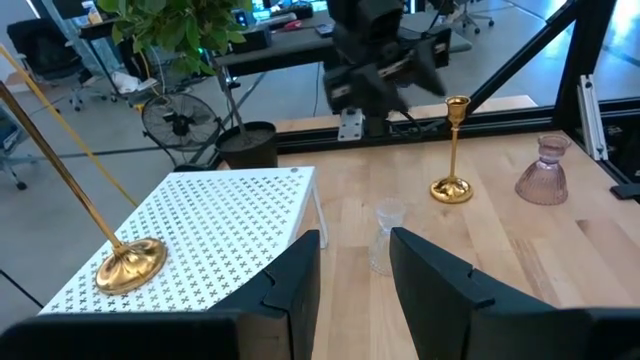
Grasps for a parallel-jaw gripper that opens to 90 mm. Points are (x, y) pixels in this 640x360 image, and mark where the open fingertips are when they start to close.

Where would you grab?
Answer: [[526, 158], [572, 166]]

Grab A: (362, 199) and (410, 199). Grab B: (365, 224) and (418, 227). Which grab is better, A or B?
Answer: B

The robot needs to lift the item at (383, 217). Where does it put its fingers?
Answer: [[370, 225], [413, 224]]

